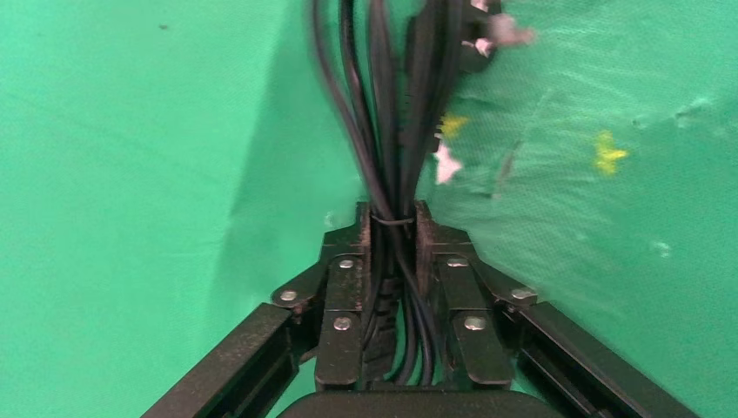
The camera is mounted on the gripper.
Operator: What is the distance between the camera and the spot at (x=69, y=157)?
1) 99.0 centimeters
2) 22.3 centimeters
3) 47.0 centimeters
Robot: 2
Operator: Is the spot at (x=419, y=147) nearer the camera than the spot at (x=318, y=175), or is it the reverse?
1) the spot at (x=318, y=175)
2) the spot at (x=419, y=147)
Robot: 2
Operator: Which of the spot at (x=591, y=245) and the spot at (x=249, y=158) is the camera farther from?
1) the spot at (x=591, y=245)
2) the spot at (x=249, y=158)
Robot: 2
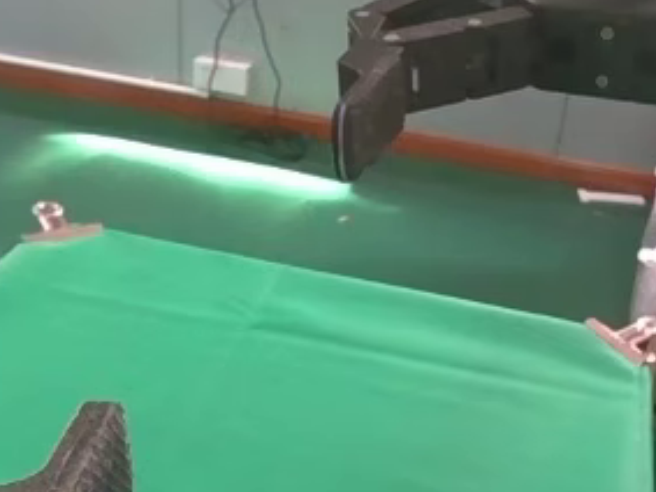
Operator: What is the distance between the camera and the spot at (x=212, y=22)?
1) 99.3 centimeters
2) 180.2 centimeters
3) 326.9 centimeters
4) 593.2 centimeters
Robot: 3
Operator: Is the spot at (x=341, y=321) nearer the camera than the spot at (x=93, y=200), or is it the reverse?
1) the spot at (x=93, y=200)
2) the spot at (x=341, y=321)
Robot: 2
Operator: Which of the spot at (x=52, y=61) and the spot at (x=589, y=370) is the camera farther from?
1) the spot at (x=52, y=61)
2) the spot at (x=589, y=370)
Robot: 1
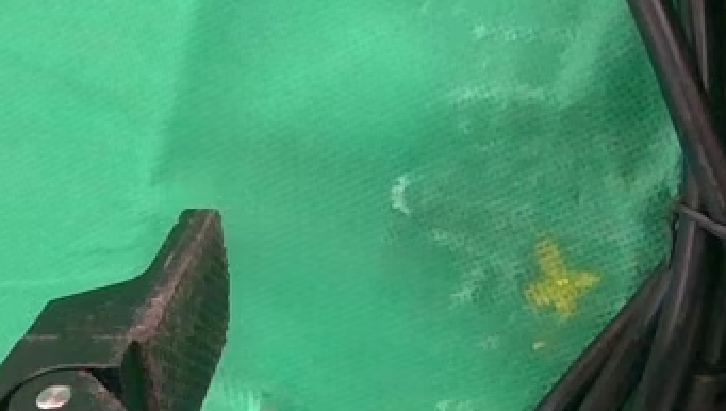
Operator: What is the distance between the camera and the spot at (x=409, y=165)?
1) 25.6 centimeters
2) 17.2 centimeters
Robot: 2
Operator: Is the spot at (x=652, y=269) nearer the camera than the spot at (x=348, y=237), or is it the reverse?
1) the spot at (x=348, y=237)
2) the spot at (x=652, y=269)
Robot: 2
